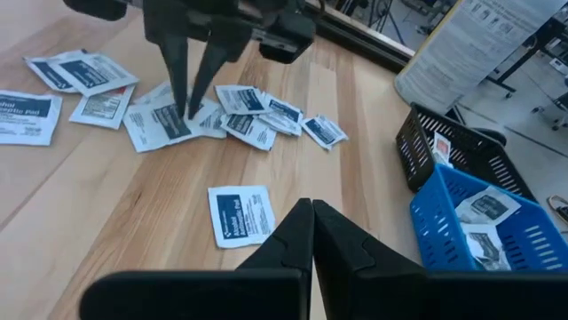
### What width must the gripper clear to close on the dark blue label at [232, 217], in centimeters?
1.7 centimeters

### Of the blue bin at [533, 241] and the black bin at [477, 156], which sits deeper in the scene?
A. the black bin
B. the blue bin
A

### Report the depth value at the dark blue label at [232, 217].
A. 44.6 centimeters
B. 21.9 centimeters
B

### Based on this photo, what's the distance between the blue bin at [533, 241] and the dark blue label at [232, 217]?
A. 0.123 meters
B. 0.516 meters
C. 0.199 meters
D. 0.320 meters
D

